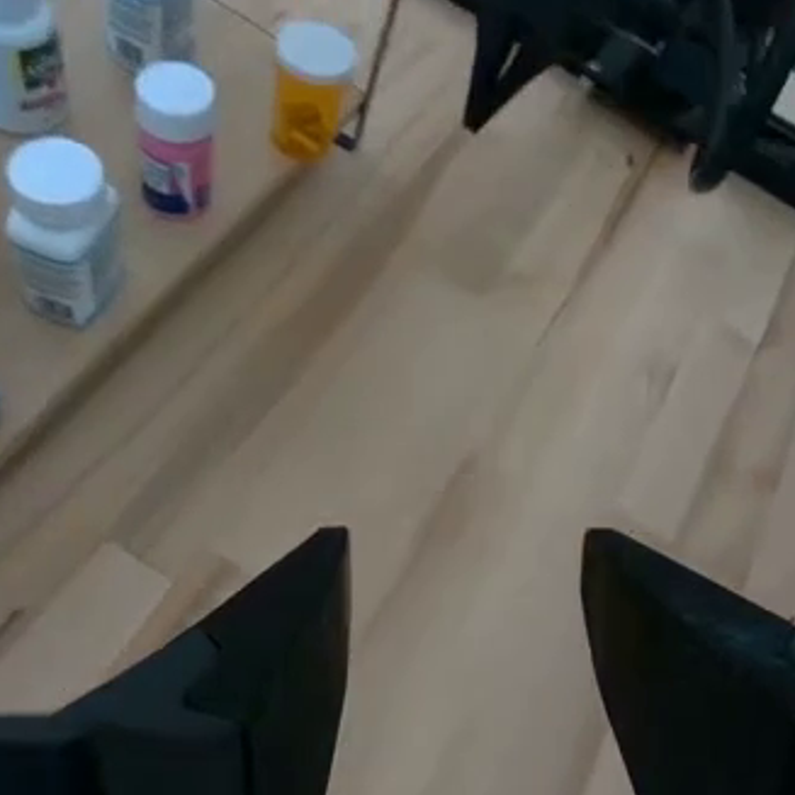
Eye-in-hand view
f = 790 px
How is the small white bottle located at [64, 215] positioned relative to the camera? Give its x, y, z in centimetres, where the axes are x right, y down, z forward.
[-14.6, -9.4, 33.8]
